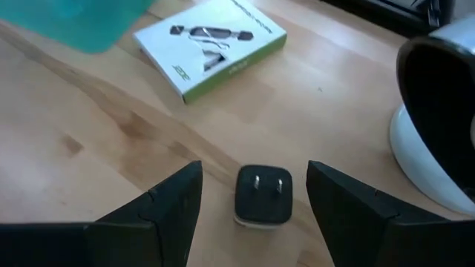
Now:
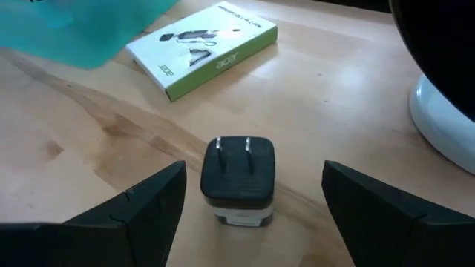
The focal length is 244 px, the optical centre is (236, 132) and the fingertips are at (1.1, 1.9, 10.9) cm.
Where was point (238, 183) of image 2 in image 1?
[264, 209]
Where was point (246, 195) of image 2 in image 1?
[269, 218]
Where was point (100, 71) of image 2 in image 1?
[104, 57]
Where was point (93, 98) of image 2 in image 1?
[102, 90]
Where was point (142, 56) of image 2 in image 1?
[154, 51]
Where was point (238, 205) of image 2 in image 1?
[261, 222]
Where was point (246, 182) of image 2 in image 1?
[270, 208]
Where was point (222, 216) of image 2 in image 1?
[243, 224]
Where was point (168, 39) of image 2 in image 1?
[179, 33]
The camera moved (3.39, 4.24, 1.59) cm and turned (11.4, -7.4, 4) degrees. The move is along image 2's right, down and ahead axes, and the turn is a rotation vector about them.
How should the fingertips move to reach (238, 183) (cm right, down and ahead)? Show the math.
Match in image 1: (264, 209)
Lens distortion: small
With the camera's turn undone = (264, 209) rotated by (-11.4, 7.4, -4) degrees = (309, 266)
Shift in y = 266 - 183 = 83 px
Pixels from centre = 266 - 132 = 134 px
Depth = (focal length * move down - pixels from centre * move ahead) / shift = (244 * 4.24 - 134 * 1.59) / 83 = (1034.56 - 213.06) / 83 = 821.5 / 83 = 9.9 cm
Right of the camera = (x - centre x) * depth / focal length = (238 - 236) * 9.9 / 244 = 0.1 cm
Down from the camera = (y - centre y) * depth / focal length = (183 - 132) * 9.9 / 244 = 2.1 cm
From the fingertips = (right, down, depth) - fingertips = (0.1, 2.1, 9.9) - (1.1, 1.9, 10.9) = (-1.0, 0.2, -1.0) cm
Between the fingers? yes
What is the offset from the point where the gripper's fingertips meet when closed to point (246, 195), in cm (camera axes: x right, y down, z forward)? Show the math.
Match in image 1: (269, 218)
Lens distortion: small
With the camera's turn undone = (269, 218) rotated by (-11.4, 7.4, -4) degrees = (316, 277)
Shift in y = 277 - 195 = 82 px
Pixels from centre = 277 - 132 = 145 px
Depth = (focal length * move down - pixels from centre * move ahead) / shift = (244 * 4.24 - 145 * 1.59) / 82 = (1034.56 - 230.55) / 82 = 804.01 / 82 = 9.8 cm
Right of the camera = (x - centre x) * depth / focal length = (246 - 236) * 9.8 / 244 = 0.4 cm
Down from the camera = (y - centre y) * depth / focal length = (195 - 132) * 9.8 / 244 = 2.5 cm
From the fingertips = (right, down, depth) - fingertips = (0.4, 2.5, 9.8) - (1.1, 1.9, 10.9) = (-0.7, 0.6, -1.1) cm
Between the fingers? yes
